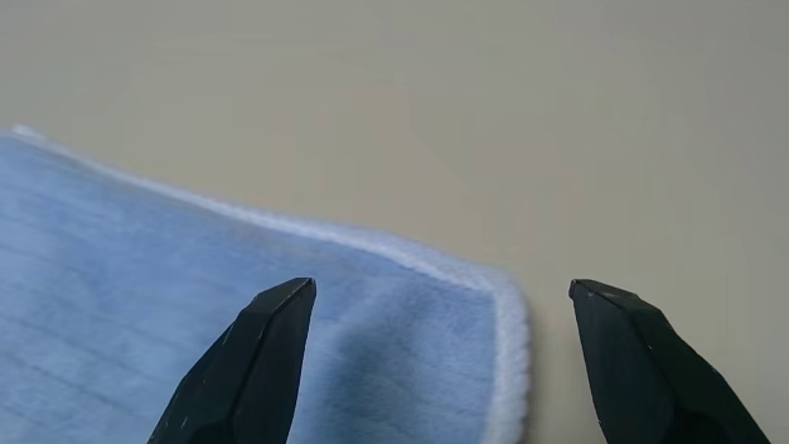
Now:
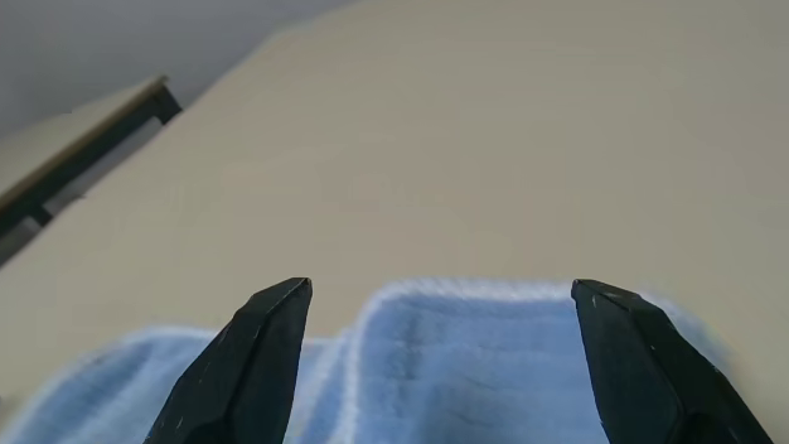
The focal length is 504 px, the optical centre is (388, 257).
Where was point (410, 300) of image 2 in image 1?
moved
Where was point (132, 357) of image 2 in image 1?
out of view
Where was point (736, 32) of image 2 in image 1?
out of view
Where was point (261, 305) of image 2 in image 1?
on the gripper
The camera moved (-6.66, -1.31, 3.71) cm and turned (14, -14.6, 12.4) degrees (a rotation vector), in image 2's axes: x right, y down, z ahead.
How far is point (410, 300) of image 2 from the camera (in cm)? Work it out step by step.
Match in image 1: it moved, so can't triangulate
Depth by eye ≈ 19.0 cm
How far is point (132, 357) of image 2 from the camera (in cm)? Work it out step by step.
Match in image 1: out of view, so can't triangulate
Depth by eye ≈ 30.5 cm
